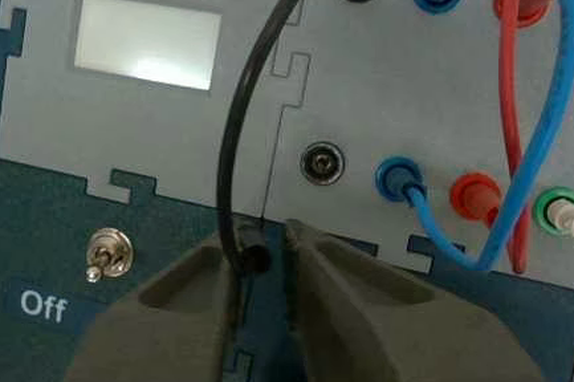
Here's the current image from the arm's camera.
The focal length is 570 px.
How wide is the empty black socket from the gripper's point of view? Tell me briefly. Just about 1.3 centimetres.
